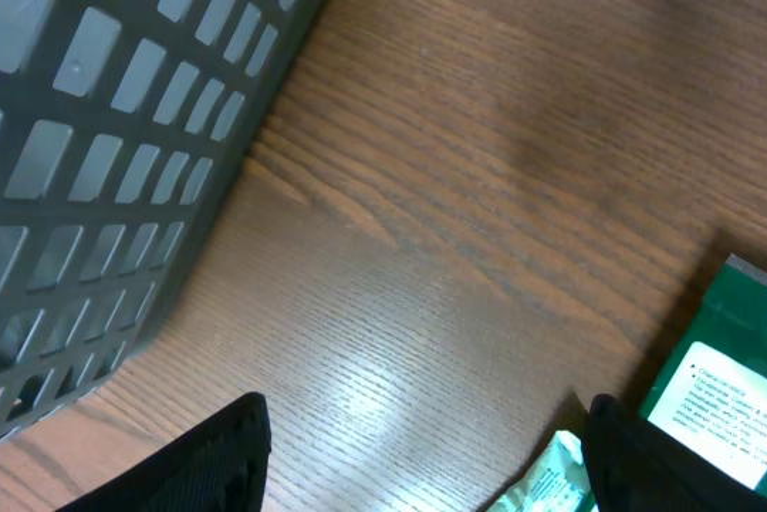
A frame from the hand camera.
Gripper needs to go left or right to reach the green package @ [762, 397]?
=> right
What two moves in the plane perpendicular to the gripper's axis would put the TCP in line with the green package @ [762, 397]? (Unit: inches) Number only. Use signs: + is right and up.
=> 6.1, -3.0
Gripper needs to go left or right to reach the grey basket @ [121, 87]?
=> left
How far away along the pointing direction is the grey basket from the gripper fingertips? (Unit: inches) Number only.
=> 3.7
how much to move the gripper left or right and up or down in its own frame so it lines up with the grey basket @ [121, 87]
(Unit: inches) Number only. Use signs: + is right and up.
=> -4.0, 2.2
